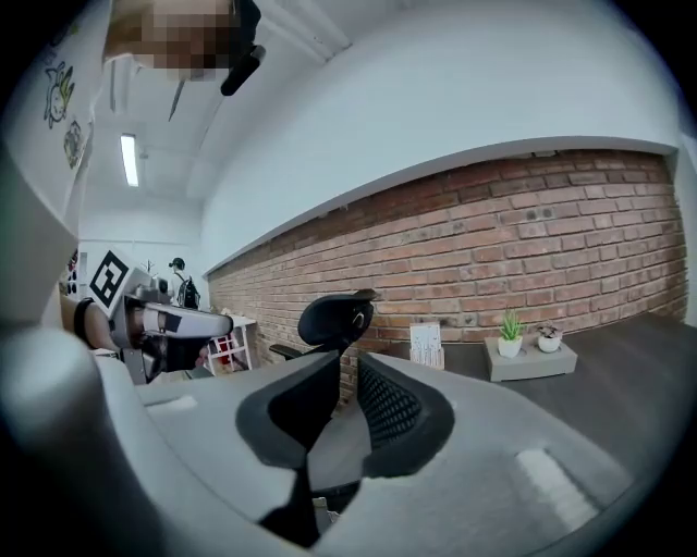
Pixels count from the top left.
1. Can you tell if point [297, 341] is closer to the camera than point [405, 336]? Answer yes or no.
no
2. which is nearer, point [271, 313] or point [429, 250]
The closer one is point [429, 250].
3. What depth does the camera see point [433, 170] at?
I'd say 51.0 cm.
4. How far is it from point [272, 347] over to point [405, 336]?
They're about 83.6 cm apart.
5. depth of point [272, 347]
Roughly 97.9 cm from the viewpoint.
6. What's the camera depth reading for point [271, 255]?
Estimated at 121.7 cm.
